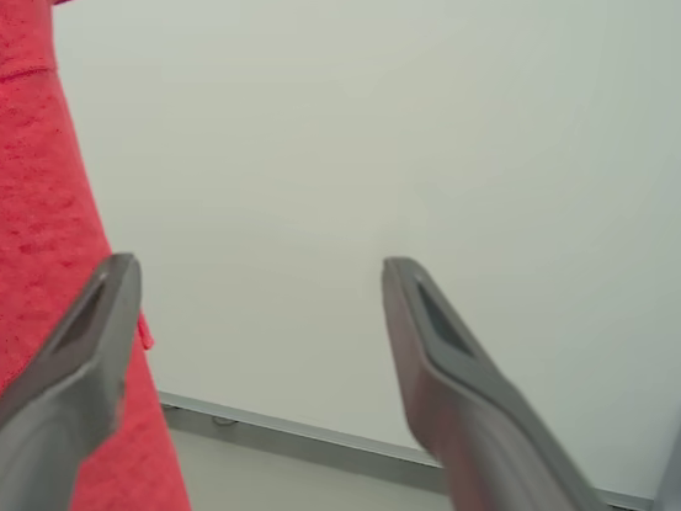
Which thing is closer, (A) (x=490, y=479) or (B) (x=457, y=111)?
(A) (x=490, y=479)

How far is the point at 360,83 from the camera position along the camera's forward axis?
2.197 feet

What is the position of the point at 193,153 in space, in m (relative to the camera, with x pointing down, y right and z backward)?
(-0.128, -0.181, -0.736)

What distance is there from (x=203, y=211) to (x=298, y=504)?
1.394ft

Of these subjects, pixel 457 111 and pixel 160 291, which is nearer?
pixel 457 111

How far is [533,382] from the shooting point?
0.752 m

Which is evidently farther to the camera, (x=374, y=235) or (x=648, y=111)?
(x=374, y=235)

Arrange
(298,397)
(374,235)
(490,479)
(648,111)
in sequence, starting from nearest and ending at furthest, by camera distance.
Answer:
(490,479) < (648,111) < (374,235) < (298,397)

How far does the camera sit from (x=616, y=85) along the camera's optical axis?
63.0 centimetres

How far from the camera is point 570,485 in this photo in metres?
0.071

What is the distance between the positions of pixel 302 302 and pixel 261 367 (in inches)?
4.80

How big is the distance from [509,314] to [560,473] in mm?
683

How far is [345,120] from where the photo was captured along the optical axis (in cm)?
68.7

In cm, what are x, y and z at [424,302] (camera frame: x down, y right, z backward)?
(0.7, 1.3, -9.9)

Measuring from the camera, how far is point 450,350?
89 millimetres

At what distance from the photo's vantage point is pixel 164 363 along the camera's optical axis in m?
0.863

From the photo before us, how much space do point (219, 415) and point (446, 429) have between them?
0.840 metres

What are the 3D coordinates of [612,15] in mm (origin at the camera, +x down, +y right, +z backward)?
(-223, 250, -607)

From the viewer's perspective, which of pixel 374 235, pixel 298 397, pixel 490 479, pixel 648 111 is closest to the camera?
pixel 490 479

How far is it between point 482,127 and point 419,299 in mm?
599

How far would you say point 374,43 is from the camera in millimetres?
652

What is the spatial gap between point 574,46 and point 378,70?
18.7 centimetres

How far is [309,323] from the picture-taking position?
2.587ft
